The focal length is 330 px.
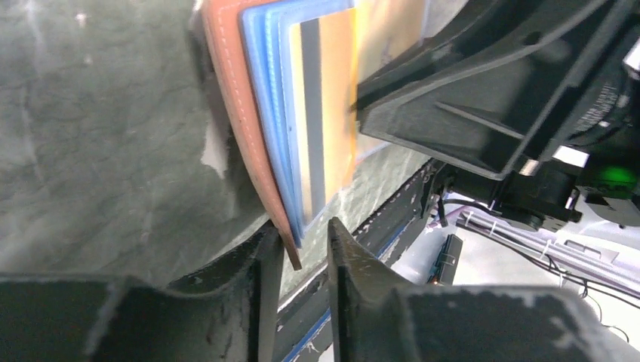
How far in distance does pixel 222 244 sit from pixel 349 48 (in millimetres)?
104

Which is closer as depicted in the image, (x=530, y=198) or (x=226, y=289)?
(x=226, y=289)

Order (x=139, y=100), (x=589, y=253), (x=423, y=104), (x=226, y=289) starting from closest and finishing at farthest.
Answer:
(x=226, y=289)
(x=139, y=100)
(x=423, y=104)
(x=589, y=253)

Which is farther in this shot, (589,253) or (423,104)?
(589,253)

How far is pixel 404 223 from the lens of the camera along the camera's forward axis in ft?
1.241

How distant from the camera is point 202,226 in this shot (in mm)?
129

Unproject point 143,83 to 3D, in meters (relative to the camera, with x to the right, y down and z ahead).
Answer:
(-0.050, -0.028, 0.092)

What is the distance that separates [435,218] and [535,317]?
18.74 inches

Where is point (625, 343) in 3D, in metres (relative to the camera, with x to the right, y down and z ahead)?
(0.615, 0.322, 0.649)

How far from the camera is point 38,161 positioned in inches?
3.08

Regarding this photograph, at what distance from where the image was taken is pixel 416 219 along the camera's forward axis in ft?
1.328

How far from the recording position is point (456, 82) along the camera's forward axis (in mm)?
152

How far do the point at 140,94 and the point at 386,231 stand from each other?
28.1 cm

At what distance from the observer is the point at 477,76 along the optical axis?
15.3 centimetres

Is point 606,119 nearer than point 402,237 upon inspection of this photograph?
Yes

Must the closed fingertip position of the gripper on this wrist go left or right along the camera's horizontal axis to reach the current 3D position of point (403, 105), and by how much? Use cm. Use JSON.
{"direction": "right", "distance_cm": 4.5}

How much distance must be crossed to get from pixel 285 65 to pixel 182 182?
54mm

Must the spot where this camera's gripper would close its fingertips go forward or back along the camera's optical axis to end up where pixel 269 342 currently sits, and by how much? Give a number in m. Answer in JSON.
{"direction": "back", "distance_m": 0.039}

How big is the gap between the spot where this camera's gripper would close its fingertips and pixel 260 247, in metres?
0.048

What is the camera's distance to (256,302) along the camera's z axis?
0.289 feet

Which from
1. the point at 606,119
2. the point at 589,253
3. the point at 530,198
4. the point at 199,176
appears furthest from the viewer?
the point at 589,253

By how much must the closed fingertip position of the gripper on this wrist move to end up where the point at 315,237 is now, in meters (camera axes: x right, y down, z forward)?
(0.004, 0.018, 0.063)

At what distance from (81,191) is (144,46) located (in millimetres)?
43

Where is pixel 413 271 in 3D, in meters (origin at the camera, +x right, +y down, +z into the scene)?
(0.160, 0.148, 0.548)

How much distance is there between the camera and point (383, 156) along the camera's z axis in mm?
255

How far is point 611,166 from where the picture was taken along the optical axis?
0.760ft

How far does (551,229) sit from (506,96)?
0.310 meters
